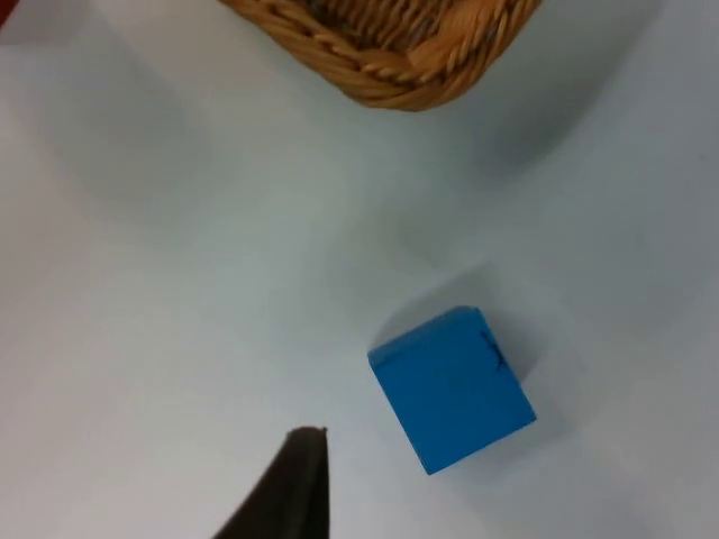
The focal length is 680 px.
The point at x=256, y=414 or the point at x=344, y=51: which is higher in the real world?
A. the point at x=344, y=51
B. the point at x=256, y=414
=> A
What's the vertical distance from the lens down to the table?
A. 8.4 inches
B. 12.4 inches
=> B
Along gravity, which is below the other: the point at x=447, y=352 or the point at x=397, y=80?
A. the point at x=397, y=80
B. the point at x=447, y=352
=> B
